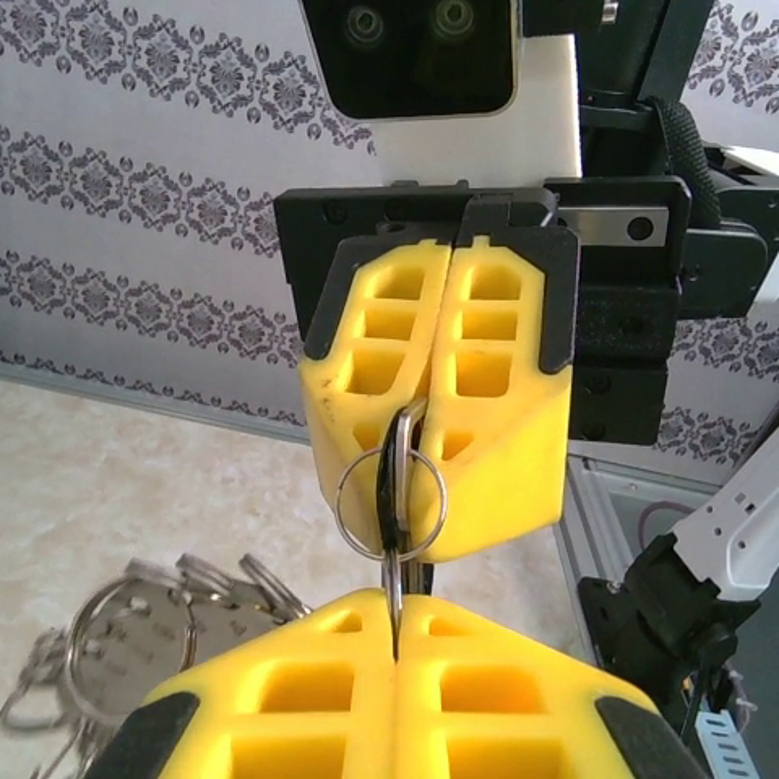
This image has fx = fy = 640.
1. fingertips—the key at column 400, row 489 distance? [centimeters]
around 2.1 centimetres
